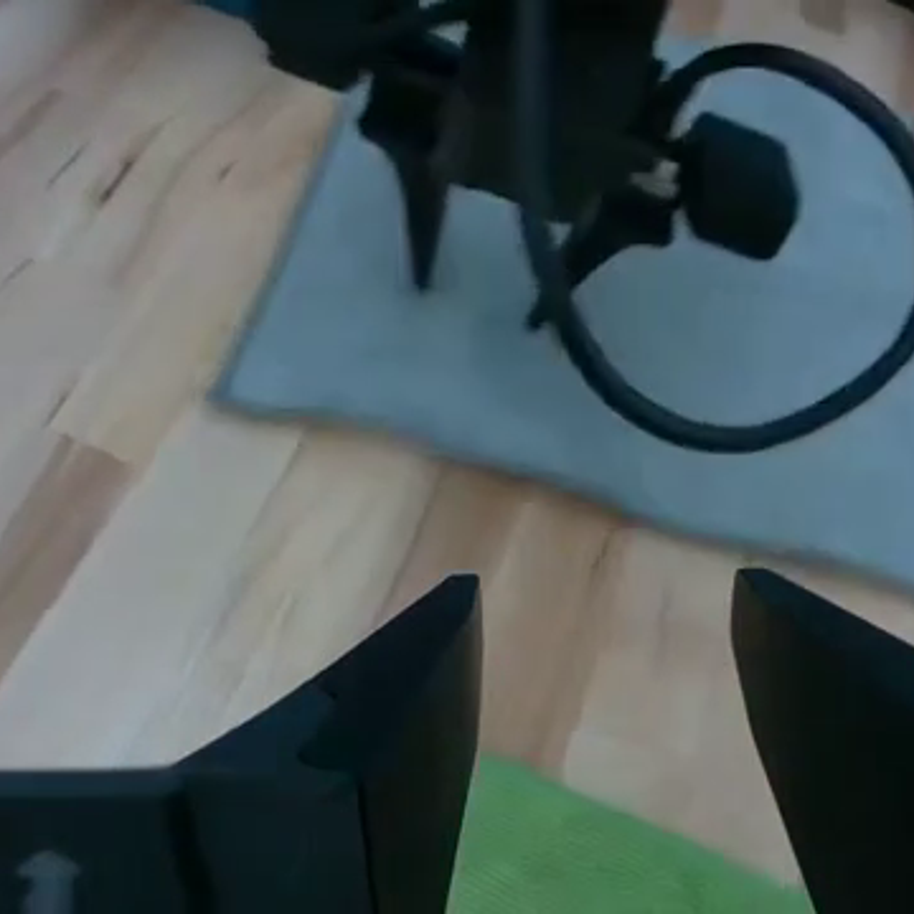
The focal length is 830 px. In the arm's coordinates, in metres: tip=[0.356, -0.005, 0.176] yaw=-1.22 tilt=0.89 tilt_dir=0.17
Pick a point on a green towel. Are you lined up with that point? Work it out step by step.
Green towel: at (562, 854)
Spot straight below the gripper: (441, 802)
Gap right in the image ≈ 0.038 m
Gap up in the image ≈ -0.015 m
Image right, in the arm's axes = (cos(yaw), sin(yaw)) = (cos(-1.22), sin(-1.22)) = (0.344, -0.939)
Image up, in the arm's axes = (-sin(yaw), cos(yaw)) = (0.939, 0.344)
Move = gap right × image right + gap up × image up = 0.038 × (0.344, -0.939) + (-0.015) × (0.939, 0.344) = (-0.001, -0.041) m
Target = tip + move = (0.356, -0.005) + (-0.001, -0.041) = (0.355, -0.046) m
Distance to move = √((-0.001)² + (-0.041)²) = 0.041 m
Lined up (within 0.02 m)? 0.041 ≥ 0.02, so no
